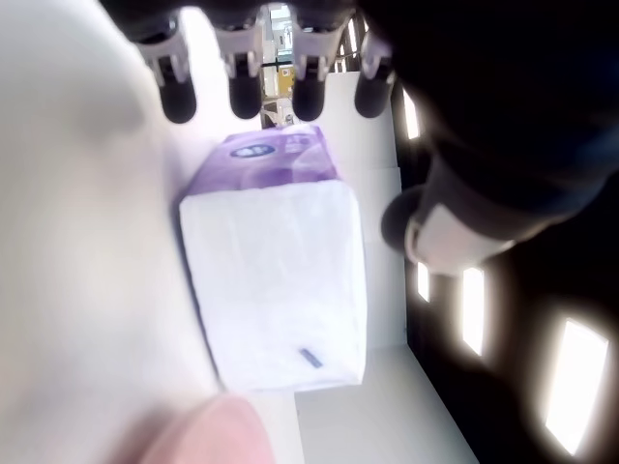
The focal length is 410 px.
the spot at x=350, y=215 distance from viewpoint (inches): 5.9
